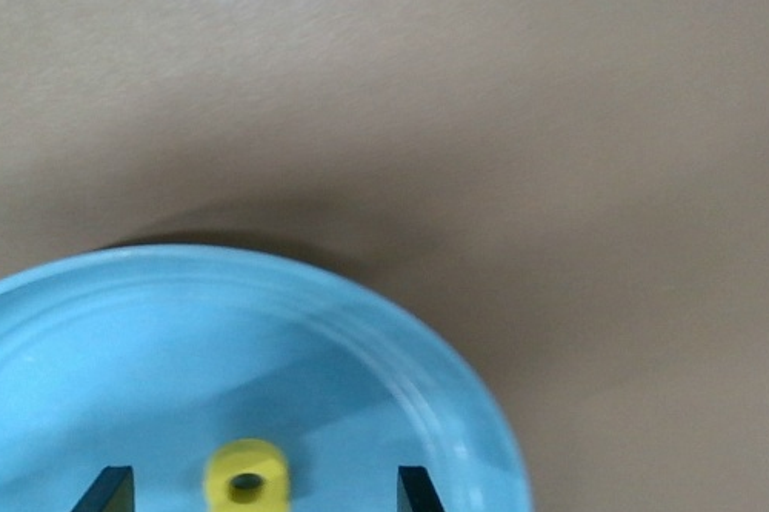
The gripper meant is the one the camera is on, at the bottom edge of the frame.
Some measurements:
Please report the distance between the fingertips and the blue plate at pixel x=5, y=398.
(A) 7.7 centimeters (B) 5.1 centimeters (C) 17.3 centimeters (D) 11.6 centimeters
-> A
